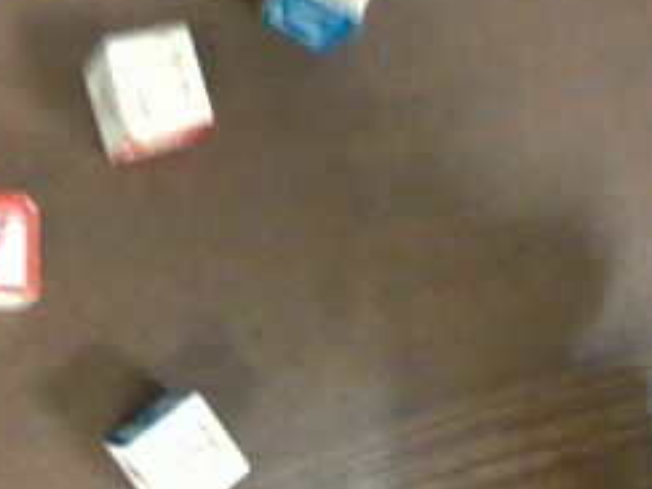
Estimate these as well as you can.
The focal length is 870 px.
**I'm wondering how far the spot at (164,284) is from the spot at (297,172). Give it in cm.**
approx. 7.0cm

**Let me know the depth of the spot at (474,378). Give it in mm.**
approx. 356mm

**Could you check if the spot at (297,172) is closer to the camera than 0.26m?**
no

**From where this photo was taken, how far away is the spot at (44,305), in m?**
approx. 0.281m

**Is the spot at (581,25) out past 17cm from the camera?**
yes

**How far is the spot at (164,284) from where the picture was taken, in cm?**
approx. 30.3cm

